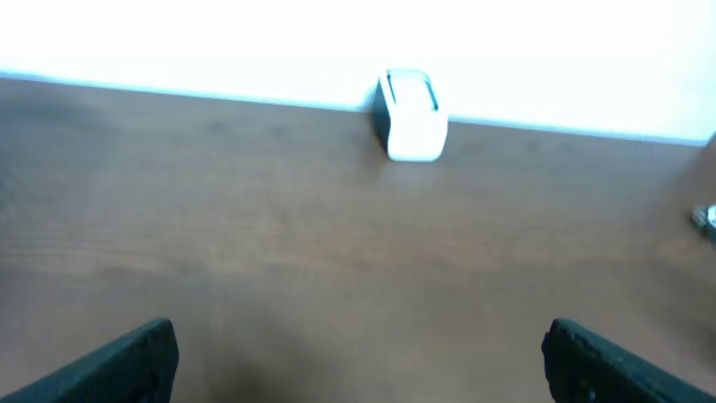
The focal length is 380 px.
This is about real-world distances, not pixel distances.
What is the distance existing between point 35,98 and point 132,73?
0.122 m

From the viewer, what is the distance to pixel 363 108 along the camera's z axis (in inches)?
26.20

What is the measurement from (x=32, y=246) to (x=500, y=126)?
715 mm

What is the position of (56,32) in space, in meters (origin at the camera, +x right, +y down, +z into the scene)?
(-0.405, -0.227, 0.508)

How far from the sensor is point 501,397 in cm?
30.8

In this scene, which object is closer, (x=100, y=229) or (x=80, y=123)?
(x=100, y=229)

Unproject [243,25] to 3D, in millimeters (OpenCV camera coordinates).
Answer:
(-164, -252, 547)

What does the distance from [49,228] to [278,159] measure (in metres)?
0.250

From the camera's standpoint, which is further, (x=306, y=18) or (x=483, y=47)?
(x=483, y=47)

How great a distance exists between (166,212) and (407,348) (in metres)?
0.275

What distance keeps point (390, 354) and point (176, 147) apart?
359 mm

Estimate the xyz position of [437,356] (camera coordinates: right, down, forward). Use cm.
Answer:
(6.8, 13.4, 32.6)

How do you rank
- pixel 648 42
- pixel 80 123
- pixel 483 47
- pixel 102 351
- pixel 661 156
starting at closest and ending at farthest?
1. pixel 102 351
2. pixel 80 123
3. pixel 483 47
4. pixel 648 42
5. pixel 661 156

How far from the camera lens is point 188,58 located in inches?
22.06

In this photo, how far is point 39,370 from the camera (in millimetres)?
257

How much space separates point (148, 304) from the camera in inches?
12.19

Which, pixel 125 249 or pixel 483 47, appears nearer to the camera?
pixel 125 249

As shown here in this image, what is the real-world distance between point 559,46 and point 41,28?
2.587ft

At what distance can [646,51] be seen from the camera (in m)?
0.703

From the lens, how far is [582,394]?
0.251ft

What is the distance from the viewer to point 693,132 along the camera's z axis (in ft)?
2.828

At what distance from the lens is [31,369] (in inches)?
10.11

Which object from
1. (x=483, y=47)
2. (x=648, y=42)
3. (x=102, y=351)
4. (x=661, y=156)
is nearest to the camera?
(x=102, y=351)
